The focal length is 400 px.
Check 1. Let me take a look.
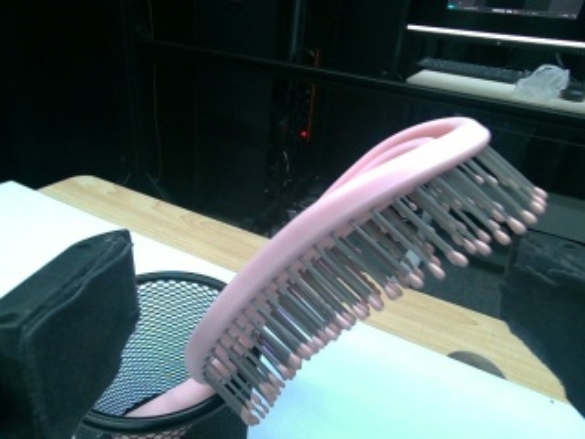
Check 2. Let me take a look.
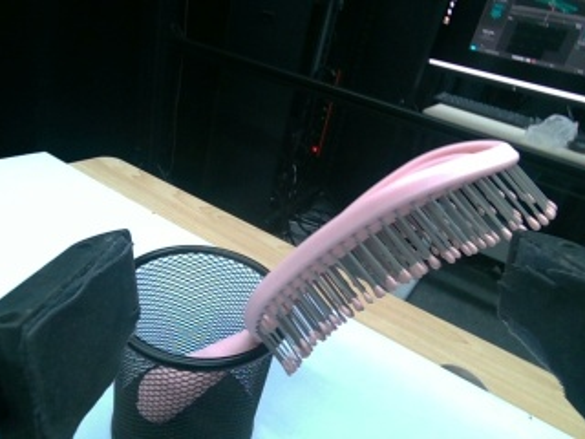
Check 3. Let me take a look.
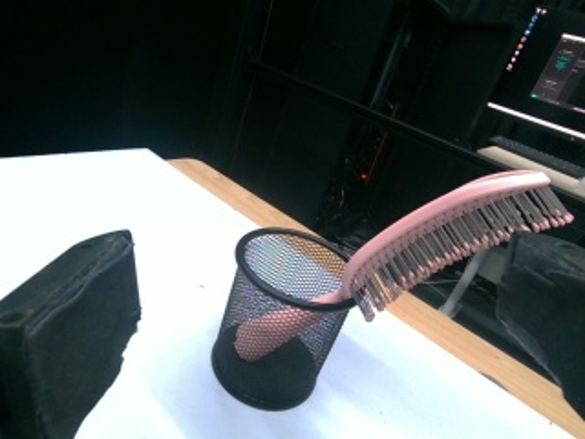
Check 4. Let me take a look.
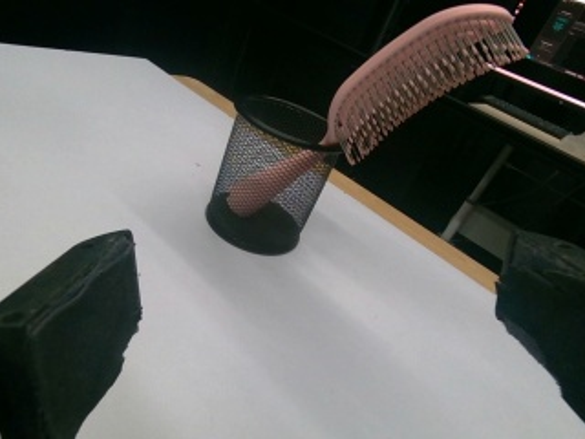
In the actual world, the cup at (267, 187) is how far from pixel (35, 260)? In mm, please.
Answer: Approximately 150 mm
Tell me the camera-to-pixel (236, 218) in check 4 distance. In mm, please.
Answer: Approximately 301 mm
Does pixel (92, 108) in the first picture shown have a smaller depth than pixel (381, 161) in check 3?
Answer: Yes
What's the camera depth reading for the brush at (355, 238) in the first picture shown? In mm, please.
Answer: Approximately 91 mm
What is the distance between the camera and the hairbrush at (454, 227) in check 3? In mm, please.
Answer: Approximately 193 mm
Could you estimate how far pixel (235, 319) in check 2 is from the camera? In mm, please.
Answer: Approximately 238 mm
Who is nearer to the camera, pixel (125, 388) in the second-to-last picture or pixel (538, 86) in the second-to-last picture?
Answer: Pixel (125, 388) in the second-to-last picture
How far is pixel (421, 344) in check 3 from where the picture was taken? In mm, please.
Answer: Approximately 389 mm
